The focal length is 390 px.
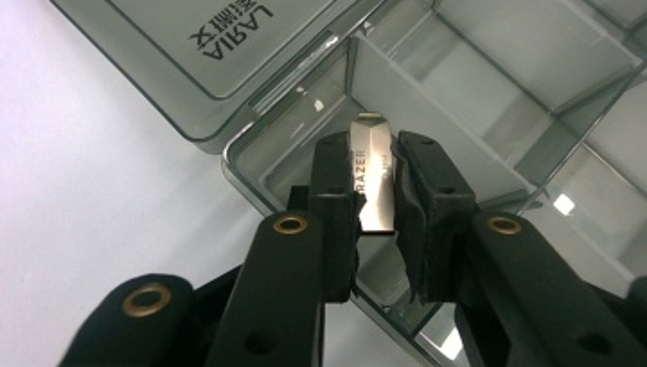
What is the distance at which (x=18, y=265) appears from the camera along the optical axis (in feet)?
0.444

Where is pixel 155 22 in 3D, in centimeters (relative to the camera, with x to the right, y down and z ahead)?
(-5.8, -5.6, 13.9)

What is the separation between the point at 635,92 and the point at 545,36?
3.1cm

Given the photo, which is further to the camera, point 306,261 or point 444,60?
point 444,60

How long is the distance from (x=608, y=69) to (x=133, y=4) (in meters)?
0.158

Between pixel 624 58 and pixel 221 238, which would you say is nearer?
pixel 624 58

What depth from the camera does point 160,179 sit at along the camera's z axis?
0.140 metres

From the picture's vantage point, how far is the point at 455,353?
126mm

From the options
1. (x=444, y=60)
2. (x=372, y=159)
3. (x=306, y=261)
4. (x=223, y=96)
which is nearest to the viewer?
(x=306, y=261)

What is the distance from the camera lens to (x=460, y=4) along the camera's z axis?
0.440 feet

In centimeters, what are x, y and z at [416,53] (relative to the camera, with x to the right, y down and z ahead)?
(3.5, -4.9, 14.5)

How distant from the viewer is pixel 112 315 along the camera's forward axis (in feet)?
0.192

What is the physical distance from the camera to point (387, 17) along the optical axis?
145mm

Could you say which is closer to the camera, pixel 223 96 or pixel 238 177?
pixel 238 177

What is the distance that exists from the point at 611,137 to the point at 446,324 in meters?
0.085

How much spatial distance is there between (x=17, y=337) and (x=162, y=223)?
0.056 m

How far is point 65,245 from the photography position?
136 millimetres

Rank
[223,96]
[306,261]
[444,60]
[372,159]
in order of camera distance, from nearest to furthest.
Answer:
[306,261] → [372,159] → [223,96] → [444,60]

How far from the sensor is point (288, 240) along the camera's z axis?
0.071 metres

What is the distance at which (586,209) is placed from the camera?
0.442ft

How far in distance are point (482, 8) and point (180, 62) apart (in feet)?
0.337

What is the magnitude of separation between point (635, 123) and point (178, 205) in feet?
0.498

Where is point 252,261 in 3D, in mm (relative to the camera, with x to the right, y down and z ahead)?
(-12, 13, 66)
